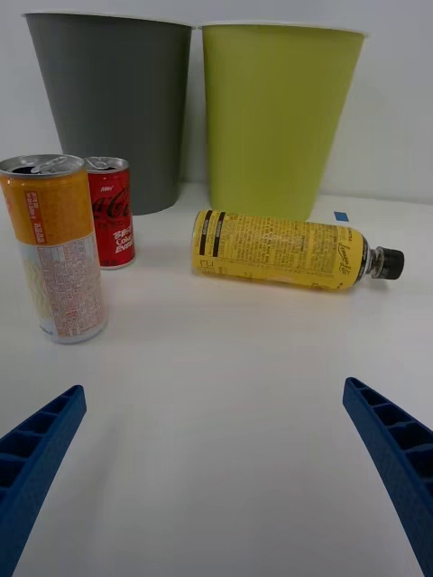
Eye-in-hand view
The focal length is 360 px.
The orange can at 56,246 and the spot at 338,32 differ in depth, and the closer of them is the orange can at 56,246.
The Euclidean distance from the light green bin at 275,117 to the gray bin at 110,110 measures 19 cm.
The 3D distance between the orange can at 56,246 and the red can at 112,212 comes to 12 cm.
Looking through the camera, the yellow-label bottle at 282,250 is about 33 cm away.
A straight line from the spot at 417,427 to the yellow-label bottle at 282,250 would be 24 cm long.
With the red can at 112,212 set to zero depth, the gray bin at 110,110 sits at 6 cm.
The camera is separated from the spot at 345,178 by 62 cm.
The picture puts the spot at 197,75 at a depth of 53 cm.
